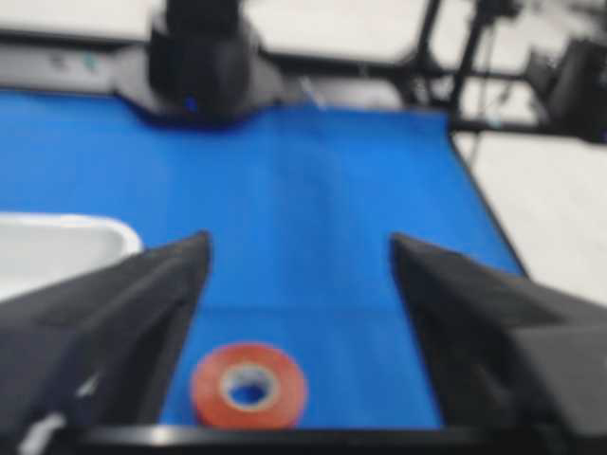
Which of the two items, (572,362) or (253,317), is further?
(253,317)

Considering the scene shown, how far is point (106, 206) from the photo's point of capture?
55.0 cm

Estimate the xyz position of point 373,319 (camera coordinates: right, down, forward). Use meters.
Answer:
(0.065, 0.078, 0.488)

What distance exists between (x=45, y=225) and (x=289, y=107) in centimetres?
38.0

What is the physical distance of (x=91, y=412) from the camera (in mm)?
96

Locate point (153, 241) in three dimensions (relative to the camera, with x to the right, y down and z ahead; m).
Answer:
(-0.121, 0.015, 0.522)

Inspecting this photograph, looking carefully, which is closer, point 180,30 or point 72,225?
point 72,225

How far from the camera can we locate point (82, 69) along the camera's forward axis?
0.728 m

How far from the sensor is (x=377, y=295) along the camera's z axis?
1.675 feet

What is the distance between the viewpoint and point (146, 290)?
11.6 cm

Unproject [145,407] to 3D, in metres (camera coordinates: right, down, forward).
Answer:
(-0.031, 0.038, 0.125)

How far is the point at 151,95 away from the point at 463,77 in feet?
1.323

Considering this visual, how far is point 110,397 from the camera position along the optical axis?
0.126 metres

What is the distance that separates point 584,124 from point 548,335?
820mm

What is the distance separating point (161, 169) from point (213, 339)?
0.219m

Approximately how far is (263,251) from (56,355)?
0.447m

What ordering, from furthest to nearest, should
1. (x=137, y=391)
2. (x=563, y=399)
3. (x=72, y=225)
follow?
(x=72, y=225) > (x=137, y=391) > (x=563, y=399)

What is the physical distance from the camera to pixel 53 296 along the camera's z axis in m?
0.108

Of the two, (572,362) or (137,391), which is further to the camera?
(137,391)

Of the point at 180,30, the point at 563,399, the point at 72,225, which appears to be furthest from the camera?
the point at 180,30

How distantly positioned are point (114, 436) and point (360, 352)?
1.191 feet

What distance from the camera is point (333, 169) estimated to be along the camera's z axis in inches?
25.53

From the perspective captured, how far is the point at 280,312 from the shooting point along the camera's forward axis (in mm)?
487
